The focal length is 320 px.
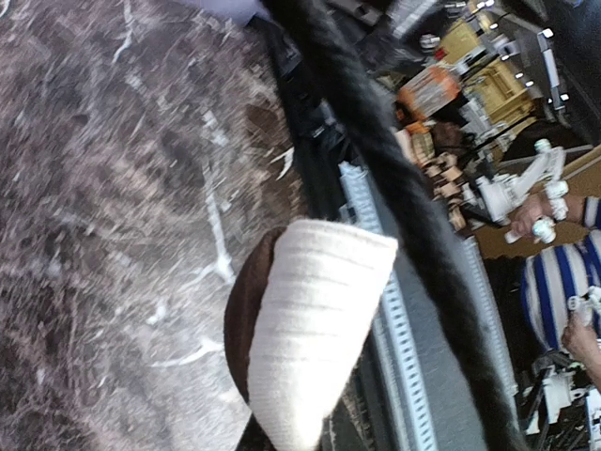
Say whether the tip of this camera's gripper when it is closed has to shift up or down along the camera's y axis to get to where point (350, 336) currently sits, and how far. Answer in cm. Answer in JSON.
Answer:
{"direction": "up", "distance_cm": 2.9}

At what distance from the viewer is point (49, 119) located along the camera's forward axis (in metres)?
0.20

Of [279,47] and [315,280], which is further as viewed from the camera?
[279,47]

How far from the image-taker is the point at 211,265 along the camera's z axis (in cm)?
25.2

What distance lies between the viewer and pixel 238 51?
42.1 centimetres

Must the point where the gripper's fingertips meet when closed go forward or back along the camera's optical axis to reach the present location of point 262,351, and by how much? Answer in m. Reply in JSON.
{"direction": "back", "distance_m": 0.025}

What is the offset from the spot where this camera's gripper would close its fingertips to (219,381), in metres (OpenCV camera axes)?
(-0.056, 0.058, 0.119)

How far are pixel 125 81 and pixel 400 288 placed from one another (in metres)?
0.40

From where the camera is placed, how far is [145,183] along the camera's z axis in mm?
243

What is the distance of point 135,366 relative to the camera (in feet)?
0.59

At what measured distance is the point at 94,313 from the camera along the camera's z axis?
178 mm

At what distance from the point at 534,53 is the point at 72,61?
2.607 ft

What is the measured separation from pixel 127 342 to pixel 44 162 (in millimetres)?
148

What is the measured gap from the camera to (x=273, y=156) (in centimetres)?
35.9

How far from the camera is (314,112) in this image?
0.44 meters

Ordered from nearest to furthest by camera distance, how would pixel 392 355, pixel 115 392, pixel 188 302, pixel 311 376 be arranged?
1. pixel 311 376
2. pixel 115 392
3. pixel 188 302
4. pixel 392 355

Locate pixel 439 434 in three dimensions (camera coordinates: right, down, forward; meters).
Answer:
(0.189, 0.266, 0.325)

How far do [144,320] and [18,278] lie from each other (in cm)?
9.2

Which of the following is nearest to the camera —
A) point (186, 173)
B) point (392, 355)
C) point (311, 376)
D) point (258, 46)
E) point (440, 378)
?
point (311, 376)

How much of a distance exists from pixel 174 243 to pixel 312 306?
195mm

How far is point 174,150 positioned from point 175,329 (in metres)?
0.16

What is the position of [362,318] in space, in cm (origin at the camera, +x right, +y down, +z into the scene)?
(1.7, 2.2, 7.3)

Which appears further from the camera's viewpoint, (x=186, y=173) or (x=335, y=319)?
(x=186, y=173)

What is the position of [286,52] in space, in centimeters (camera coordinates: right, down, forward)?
(-0.9, -27.3, 45.5)

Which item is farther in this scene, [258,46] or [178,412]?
[258,46]

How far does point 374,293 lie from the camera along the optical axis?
3.00 inches

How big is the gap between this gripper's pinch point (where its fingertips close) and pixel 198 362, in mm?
142
